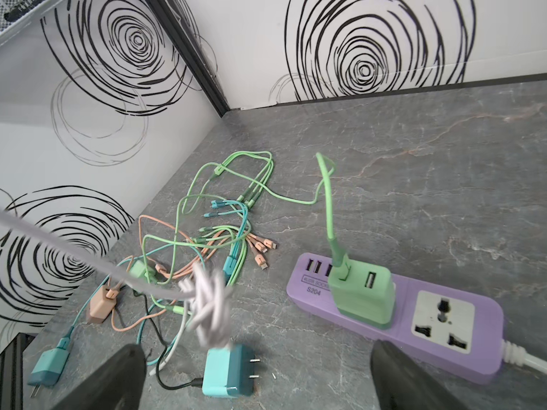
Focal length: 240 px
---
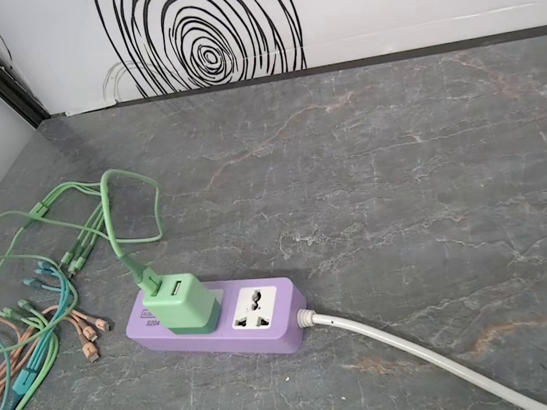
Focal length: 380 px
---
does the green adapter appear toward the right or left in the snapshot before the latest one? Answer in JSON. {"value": "right"}
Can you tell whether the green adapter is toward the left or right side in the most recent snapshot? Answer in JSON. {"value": "left"}
